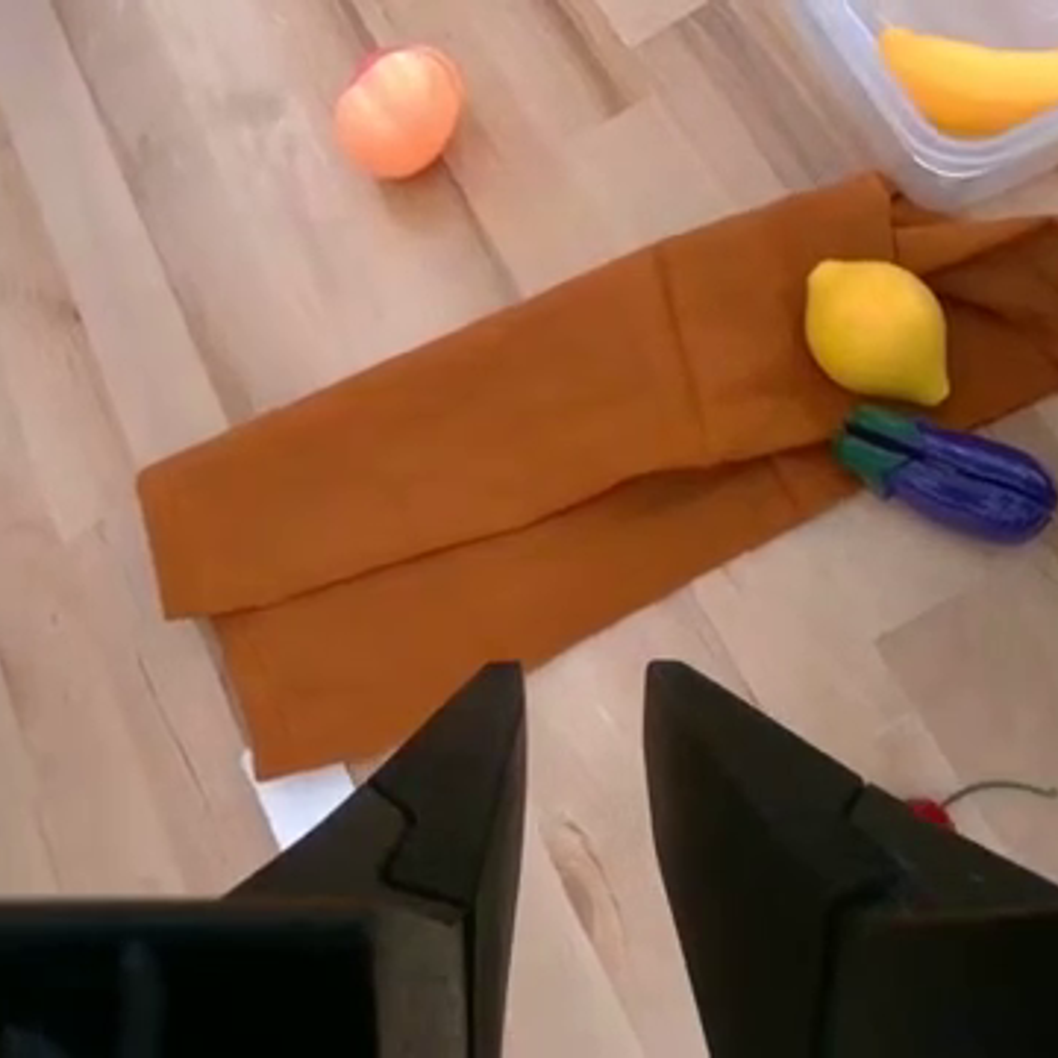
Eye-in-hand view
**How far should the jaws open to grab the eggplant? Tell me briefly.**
About 3.1 centimetres, judging by the image.

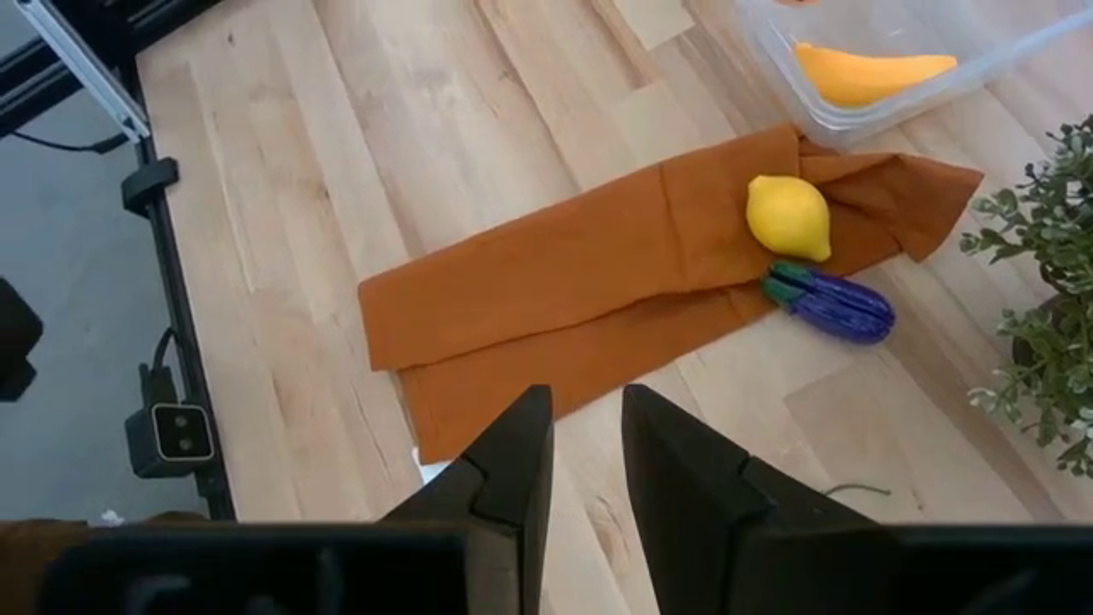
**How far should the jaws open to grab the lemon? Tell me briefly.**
About 4.7 centimetres, judging by the image.

